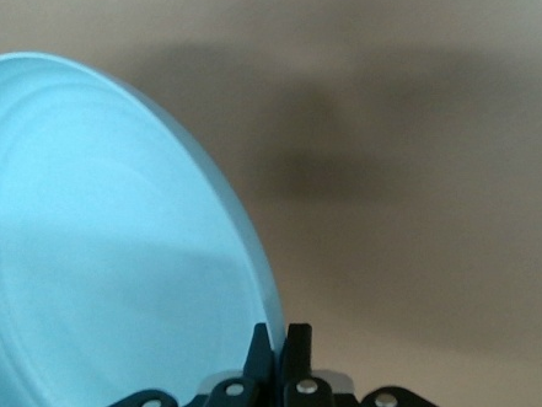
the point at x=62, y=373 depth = 23 cm
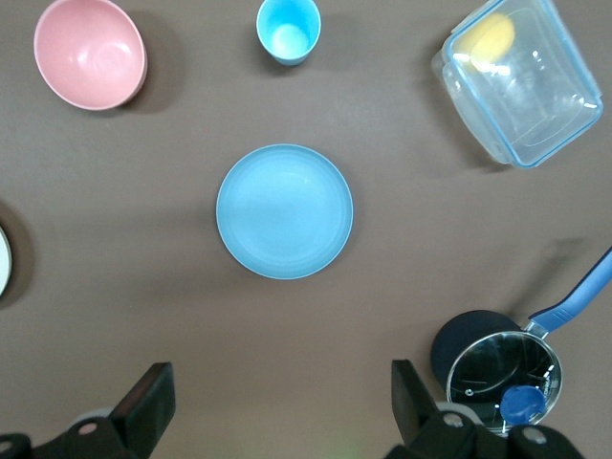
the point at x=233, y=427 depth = 63 cm
